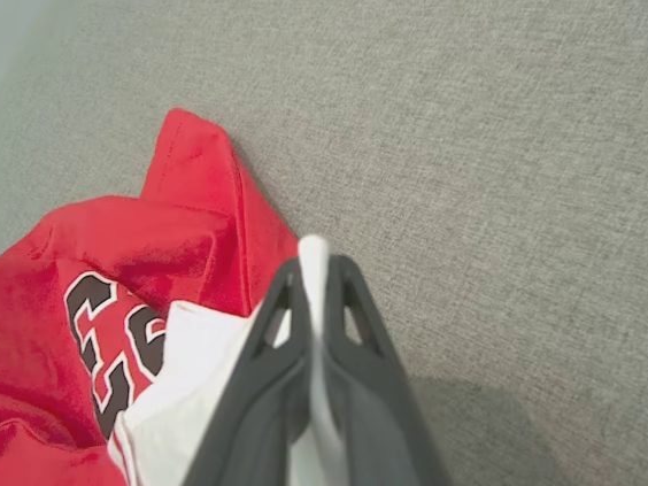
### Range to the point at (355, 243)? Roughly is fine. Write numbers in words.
Two hundred fifteen millimetres

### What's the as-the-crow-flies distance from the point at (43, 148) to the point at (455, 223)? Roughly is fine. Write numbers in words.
Three hundred twenty-nine millimetres

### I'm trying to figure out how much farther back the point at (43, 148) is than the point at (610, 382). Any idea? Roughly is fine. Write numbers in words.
Two hundred forty-six millimetres

